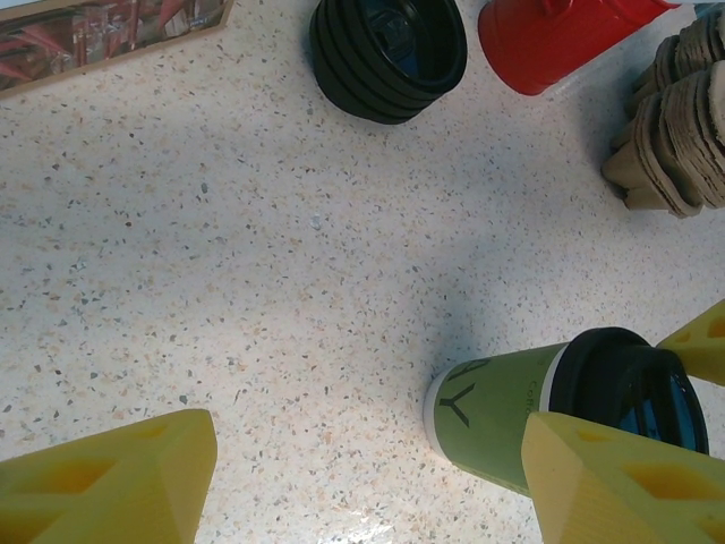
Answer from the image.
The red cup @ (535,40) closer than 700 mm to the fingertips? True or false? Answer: true
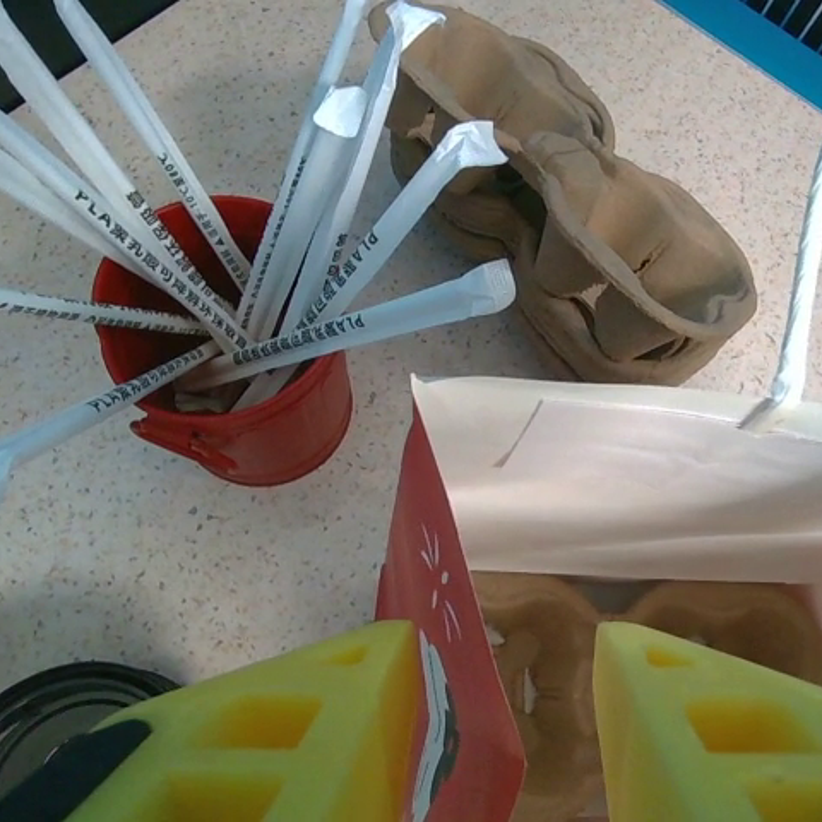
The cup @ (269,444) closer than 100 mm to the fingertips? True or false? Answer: false
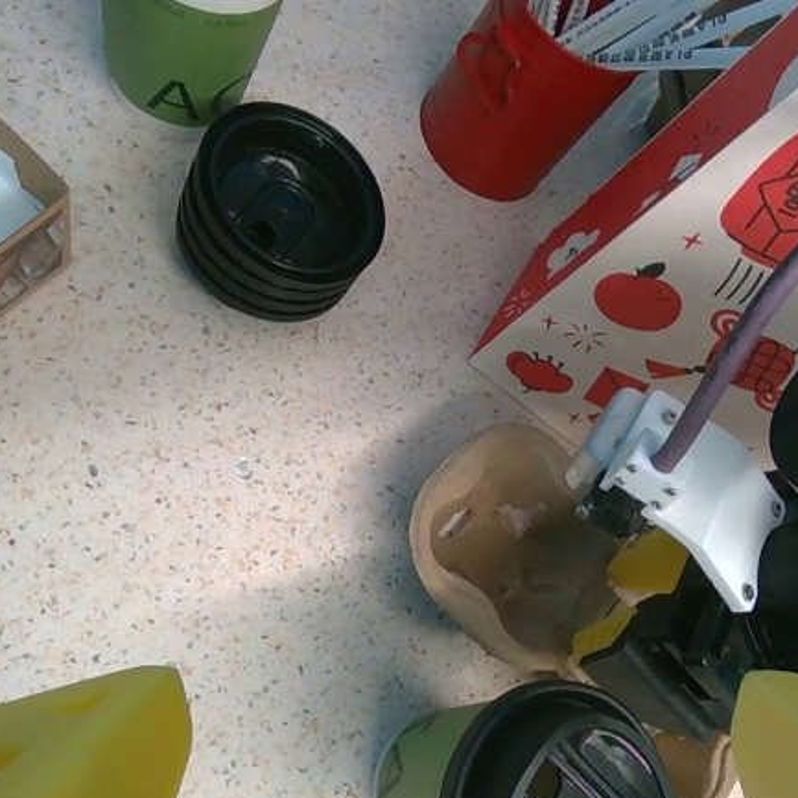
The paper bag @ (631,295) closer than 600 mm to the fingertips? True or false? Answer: true
